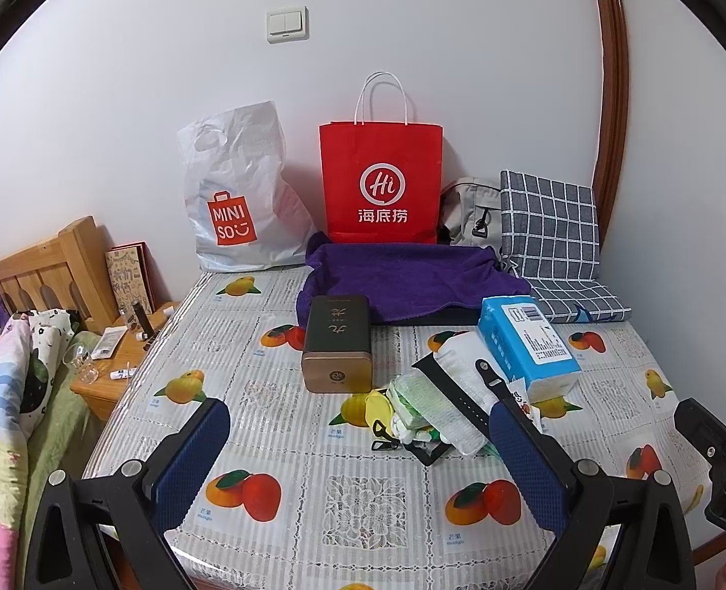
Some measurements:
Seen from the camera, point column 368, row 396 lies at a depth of 34.2 centimeters.
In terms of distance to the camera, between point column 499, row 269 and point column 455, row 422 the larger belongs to point column 499, row 269.
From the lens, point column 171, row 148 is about 60.2 centimeters away.
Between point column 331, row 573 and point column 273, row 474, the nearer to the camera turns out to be point column 331, row 573.
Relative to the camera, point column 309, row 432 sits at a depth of 31.8 centimeters.
